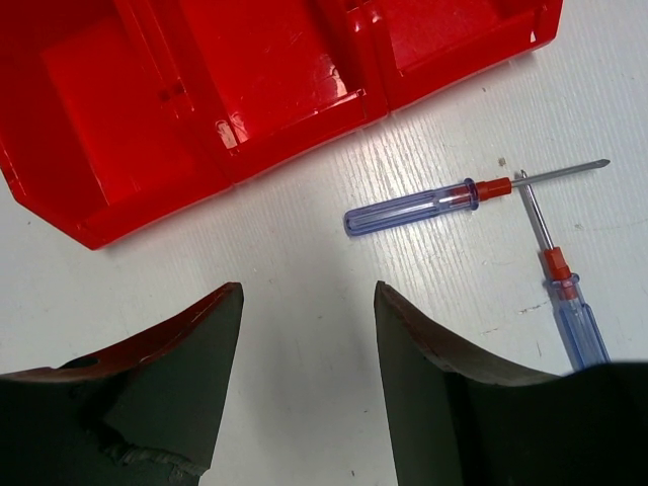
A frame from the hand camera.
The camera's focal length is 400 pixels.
Guess how far the surface at (128, 61) is from the lens. Give it in cm. Answer: 31.0 cm
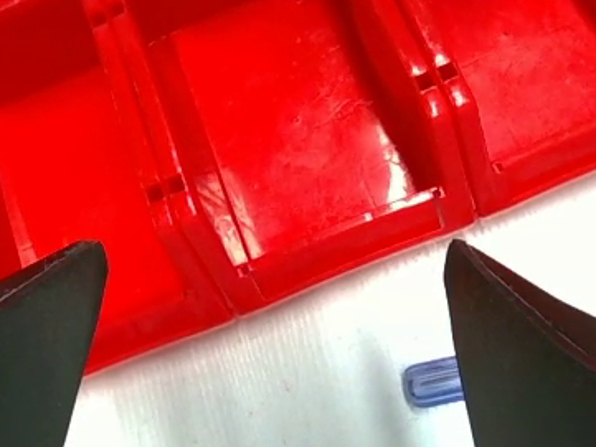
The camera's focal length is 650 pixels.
Guess how far the surface at (141, 106) is from the lens. Give it in cm. Answer: 27.9 cm
